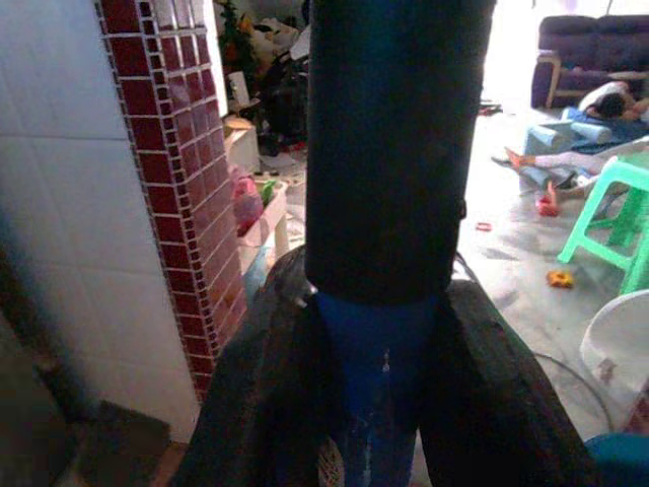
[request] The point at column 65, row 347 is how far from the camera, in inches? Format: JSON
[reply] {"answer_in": 33.8}
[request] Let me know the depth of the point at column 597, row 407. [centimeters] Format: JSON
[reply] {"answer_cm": 99.9}
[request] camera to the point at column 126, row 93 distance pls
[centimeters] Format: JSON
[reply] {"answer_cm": 51.2}
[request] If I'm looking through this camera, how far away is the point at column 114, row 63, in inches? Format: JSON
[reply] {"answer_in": 19.4}
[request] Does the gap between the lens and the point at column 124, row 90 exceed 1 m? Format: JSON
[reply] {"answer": false}
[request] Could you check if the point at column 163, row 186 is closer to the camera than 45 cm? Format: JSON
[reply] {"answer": false}
